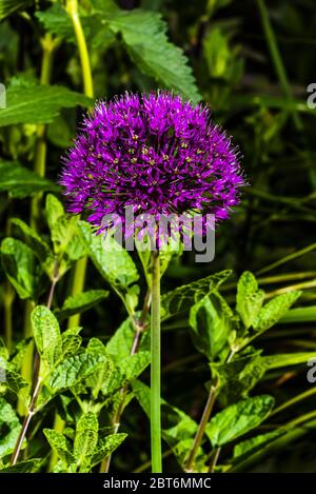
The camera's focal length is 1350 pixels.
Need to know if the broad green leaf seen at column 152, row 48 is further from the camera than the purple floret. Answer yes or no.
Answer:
yes
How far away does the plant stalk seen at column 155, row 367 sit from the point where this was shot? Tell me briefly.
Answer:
About 0.625 metres.
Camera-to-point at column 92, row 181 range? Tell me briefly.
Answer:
Approximately 0.635 metres.
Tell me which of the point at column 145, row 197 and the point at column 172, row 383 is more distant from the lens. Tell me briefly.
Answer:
The point at column 172, row 383, I'd say.
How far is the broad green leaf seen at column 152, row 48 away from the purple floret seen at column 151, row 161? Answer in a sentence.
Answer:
My estimate is 0.219 metres.
